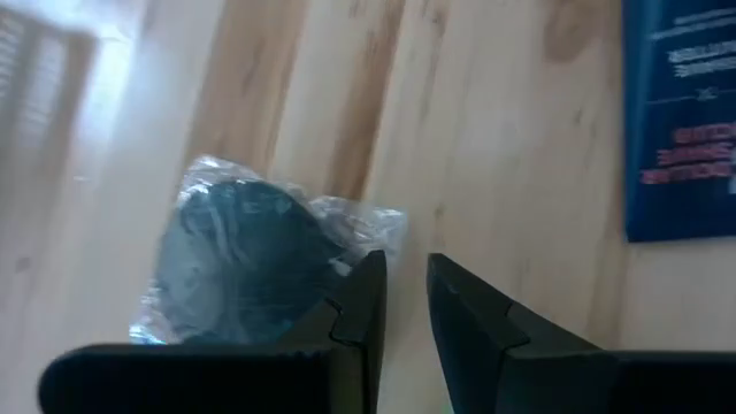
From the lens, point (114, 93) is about 0.185 meters away.
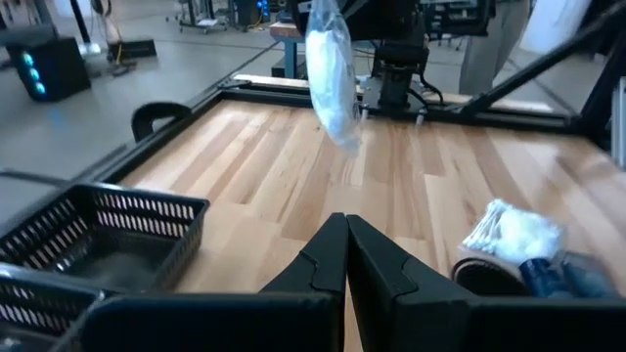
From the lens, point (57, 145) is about 2.166 meters away.
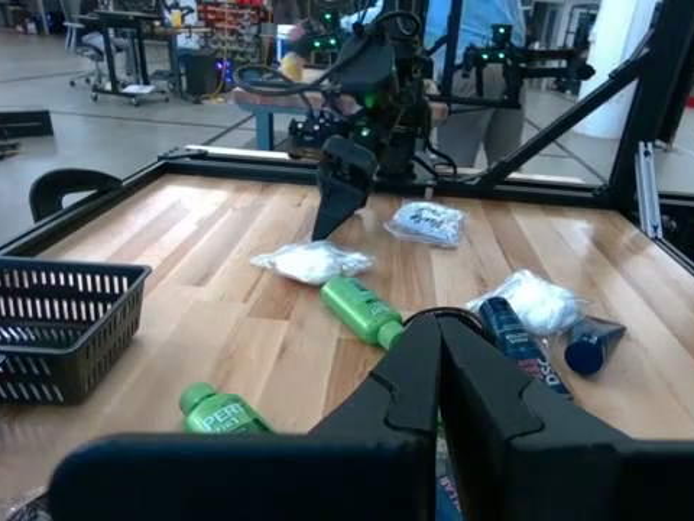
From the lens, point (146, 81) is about 4.522 meters away.
